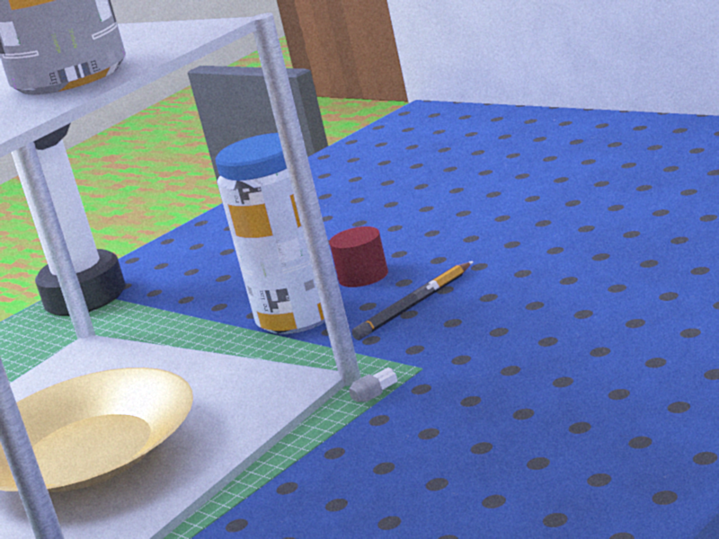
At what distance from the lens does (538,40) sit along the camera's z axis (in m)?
1.497

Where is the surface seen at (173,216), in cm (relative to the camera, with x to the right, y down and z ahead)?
(-50.0, -14.2, 378.3)

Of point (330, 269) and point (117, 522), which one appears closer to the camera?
point (117, 522)

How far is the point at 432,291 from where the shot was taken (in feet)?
3.724

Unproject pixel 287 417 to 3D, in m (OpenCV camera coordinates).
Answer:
(-0.051, 0.104, 0.984)

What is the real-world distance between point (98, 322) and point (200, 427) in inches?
10.80

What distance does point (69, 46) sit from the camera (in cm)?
83.6

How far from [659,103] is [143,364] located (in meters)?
0.618

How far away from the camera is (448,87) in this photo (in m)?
1.616

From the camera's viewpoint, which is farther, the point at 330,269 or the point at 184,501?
the point at 330,269

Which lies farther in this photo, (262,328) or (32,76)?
(262,328)

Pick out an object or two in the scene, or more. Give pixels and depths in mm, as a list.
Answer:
- plug [371, 385]: 990 mm
- pencil [409, 301]: 1119 mm

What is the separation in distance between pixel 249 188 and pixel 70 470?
25.4 centimetres

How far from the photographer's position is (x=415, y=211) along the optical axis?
1.321m

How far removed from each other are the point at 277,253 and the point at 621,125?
48.1 cm

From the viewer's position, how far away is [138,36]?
0.951 metres

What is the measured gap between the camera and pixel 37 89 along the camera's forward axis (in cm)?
84.7

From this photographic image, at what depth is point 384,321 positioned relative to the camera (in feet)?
3.612
